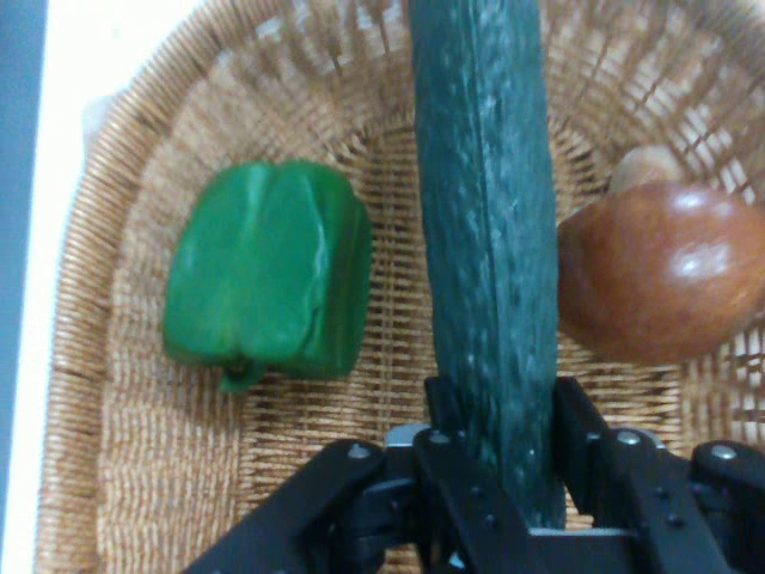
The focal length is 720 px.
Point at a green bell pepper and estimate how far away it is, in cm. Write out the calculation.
Position in the image: (269, 269)
Endpoints: (260, 379), (277, 164)
Size in pixels = sqrt((277 - 260)^2 + (379 - 164)^2) = 216 px
Physical size: about 8.4 cm
Distance = focal length * physical size / size in pixels = 720 * 8.4 / 216 = 28.0 cm
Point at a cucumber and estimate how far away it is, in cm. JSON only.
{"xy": [484, 215], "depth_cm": 16.5}
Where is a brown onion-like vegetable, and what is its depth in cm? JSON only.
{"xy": [658, 281], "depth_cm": 22.6}
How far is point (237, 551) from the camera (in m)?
0.103
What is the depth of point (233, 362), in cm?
27.7
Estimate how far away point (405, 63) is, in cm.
30.9
